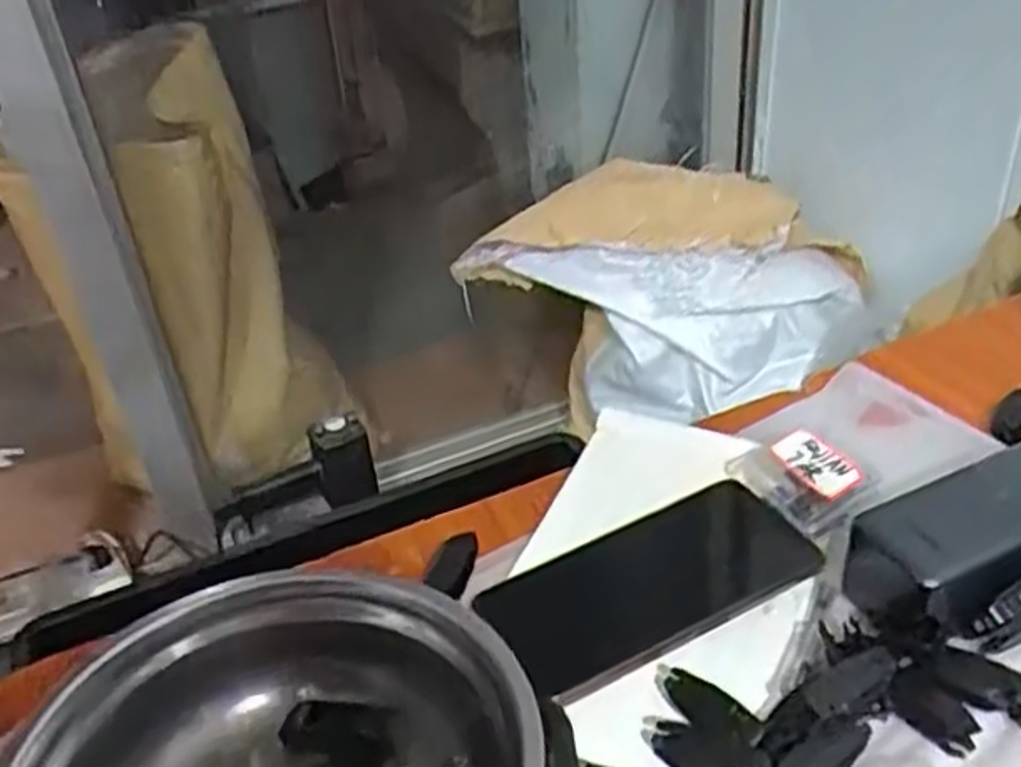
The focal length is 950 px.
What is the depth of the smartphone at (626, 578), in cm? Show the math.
Opposite edges: (515, 655), (787, 521)
True span parallel to the image plane: about 15.6 cm
Span in pixels = sqrt((787 - 515)^2 + (655 - 521)^2) = 303 px
Depth = focal length * true span / span in pixels = 950 * 15.6 / 303 = 48.9 cm
